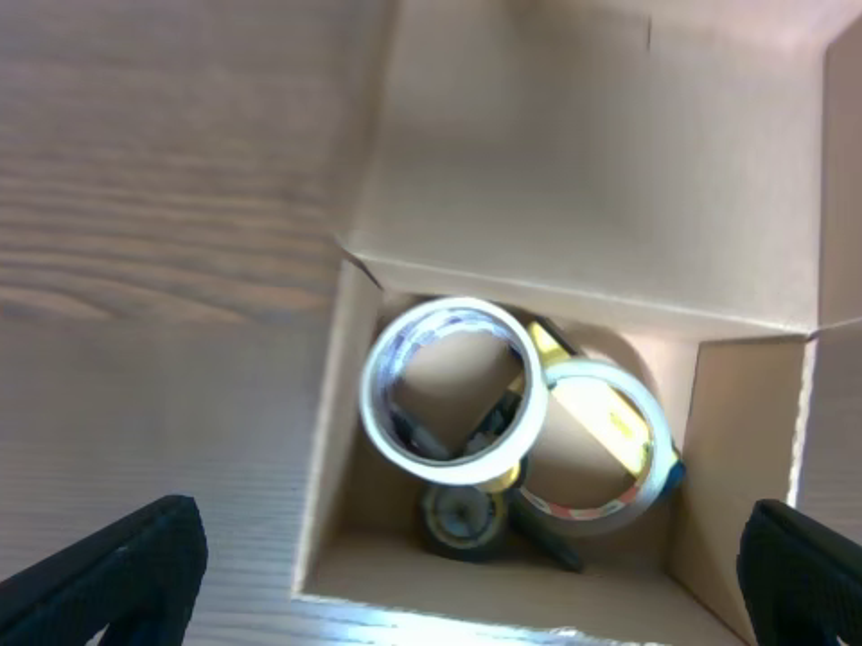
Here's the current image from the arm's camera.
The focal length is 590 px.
**Question:** Toward which side of the frame must the white tape roll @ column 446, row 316 be moved to get to the lid? Say left or right.
**Answer:** right

**Question:** On the screen, which way vertically is the white tape roll from the lid? Up or down?
**Answer:** down

**Question:** Does the gripper undershoot the white tape roll with its fingertips when it advances 0.12m in its pointing direction? (yes/no)
**Answer:** yes

